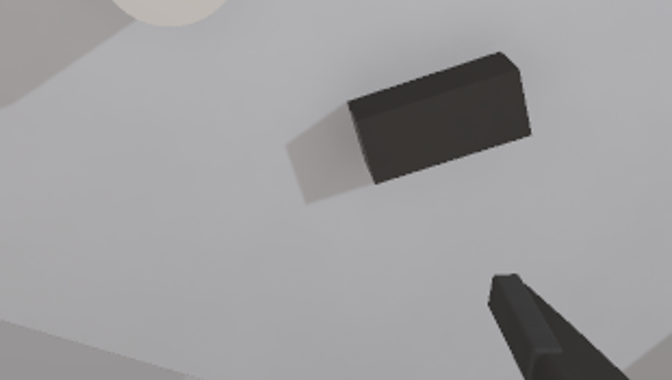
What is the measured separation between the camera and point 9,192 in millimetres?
401

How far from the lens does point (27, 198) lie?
15.92 inches

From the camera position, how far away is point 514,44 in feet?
1.344

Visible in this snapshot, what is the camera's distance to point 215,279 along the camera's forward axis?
0.450 meters

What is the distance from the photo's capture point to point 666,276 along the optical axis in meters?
0.503

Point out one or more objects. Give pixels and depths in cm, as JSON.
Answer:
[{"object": "block", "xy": [441, 118], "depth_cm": 39.6}]

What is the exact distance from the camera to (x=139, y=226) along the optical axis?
1.394ft

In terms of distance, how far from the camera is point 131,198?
0.415 meters
